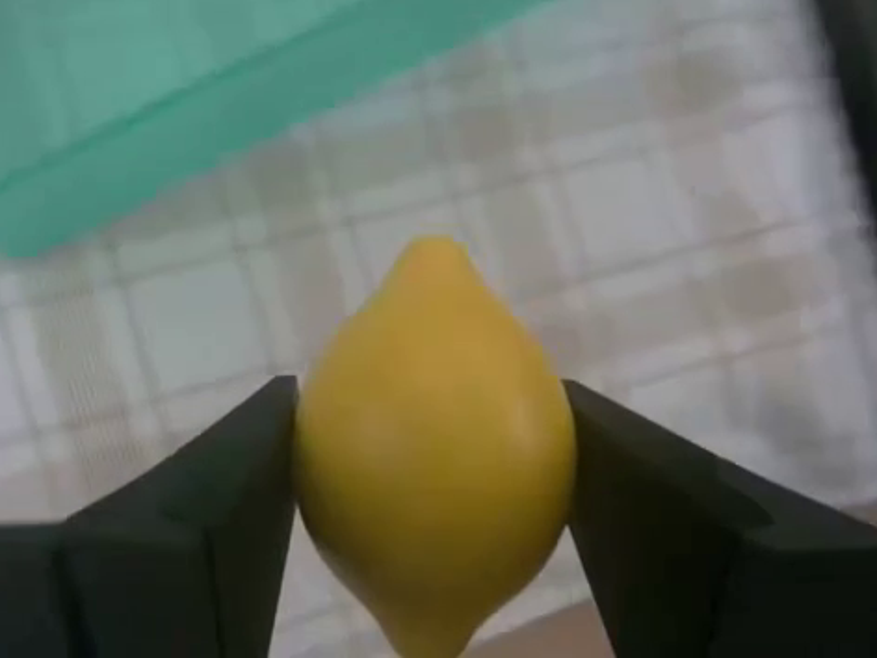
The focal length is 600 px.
The distance separating the yellow lemon from the fingertips is 29 mm.
